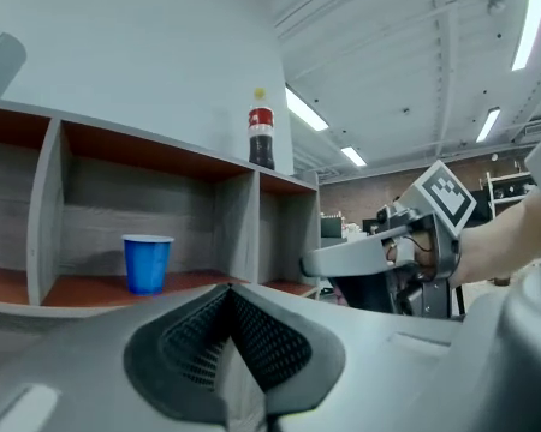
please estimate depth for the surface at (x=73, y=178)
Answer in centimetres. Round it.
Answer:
18 centimetres.
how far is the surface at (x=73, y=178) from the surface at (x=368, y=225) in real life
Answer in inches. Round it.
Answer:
215 inches.
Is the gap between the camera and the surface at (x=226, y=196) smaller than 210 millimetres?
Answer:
No.
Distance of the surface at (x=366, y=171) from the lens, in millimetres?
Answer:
4918 millimetres.
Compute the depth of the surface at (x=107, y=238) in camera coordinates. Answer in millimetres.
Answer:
231 millimetres.
